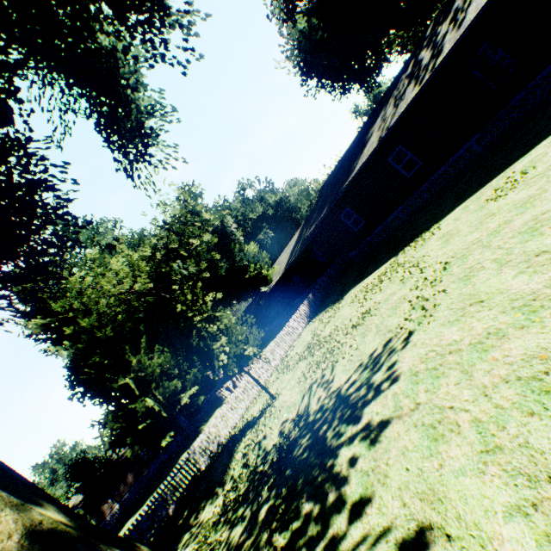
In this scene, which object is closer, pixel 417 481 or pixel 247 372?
pixel 417 481

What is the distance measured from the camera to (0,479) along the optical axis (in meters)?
1.88

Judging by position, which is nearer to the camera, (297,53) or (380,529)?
(380,529)

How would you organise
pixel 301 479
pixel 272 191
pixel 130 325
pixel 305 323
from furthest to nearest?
pixel 272 191, pixel 130 325, pixel 305 323, pixel 301 479

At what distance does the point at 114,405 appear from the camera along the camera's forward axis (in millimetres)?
25375

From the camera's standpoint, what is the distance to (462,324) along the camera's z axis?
5359 millimetres

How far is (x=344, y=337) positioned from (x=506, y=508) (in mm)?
8334

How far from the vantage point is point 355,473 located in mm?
4844

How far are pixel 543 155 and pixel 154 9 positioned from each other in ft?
55.2

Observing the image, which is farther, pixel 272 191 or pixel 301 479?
pixel 272 191

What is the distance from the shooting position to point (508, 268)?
546cm

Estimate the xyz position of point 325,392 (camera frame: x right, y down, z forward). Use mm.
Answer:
(1651, 3890, 9188)

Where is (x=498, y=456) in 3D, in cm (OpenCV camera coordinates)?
(251, 203, 309)

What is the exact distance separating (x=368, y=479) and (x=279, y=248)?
152ft

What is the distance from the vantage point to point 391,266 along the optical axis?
42.2 ft

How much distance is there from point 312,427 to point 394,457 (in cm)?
396

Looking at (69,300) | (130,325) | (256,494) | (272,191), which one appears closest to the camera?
(256,494)

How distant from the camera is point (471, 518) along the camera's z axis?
2873 millimetres

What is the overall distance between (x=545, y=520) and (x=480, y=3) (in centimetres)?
1556

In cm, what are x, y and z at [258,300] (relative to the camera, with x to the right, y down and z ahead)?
(-228, 344, 3734)

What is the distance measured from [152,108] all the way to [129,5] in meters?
4.05

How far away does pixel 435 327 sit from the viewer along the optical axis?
6098 millimetres

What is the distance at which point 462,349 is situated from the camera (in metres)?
4.83
